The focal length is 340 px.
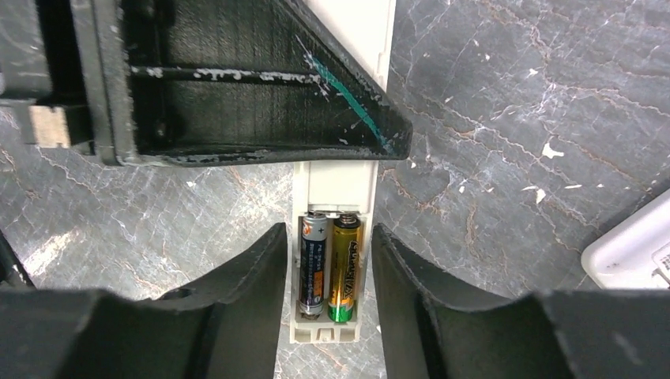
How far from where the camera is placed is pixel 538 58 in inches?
7.52

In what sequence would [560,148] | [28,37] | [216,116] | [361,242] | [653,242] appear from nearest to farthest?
[28,37] < [216,116] < [361,242] < [653,242] < [560,148]

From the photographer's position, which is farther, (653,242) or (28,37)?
(653,242)

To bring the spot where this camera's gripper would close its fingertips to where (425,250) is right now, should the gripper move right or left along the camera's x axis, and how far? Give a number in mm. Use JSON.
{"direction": "right", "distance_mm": 57}

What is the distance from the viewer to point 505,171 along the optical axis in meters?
0.195

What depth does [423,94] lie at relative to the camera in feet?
0.672

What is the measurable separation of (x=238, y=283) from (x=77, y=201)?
0.818 feet

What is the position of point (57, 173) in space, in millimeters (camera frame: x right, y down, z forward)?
(-215, -14, 264)

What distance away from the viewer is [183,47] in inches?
3.50

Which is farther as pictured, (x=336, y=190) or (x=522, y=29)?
(x=522, y=29)

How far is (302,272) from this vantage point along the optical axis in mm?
127

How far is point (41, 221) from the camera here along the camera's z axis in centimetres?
26.7

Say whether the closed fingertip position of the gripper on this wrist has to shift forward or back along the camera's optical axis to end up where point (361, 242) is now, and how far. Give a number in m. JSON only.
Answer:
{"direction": "back", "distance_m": 0.033}

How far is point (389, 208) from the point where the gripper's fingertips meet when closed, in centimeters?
7.0

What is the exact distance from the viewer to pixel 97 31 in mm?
75

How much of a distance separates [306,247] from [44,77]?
8.6 cm

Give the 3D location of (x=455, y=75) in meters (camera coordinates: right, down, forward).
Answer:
(0.072, -0.068, 0.201)

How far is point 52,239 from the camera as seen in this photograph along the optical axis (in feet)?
0.870

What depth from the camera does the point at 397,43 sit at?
208 mm

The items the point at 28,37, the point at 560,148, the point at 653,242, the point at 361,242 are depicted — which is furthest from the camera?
the point at 560,148

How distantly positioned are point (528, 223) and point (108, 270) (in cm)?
28.8

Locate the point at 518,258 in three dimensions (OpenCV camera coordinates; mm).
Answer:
(106, 39, 194)

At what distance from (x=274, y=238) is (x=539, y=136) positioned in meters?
0.162

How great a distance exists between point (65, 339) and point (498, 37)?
22.8 centimetres

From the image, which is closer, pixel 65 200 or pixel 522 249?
pixel 522 249

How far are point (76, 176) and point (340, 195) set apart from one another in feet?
0.803

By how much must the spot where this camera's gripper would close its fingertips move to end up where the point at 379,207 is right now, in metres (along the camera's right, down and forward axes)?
(0.030, -0.007, 0.061)
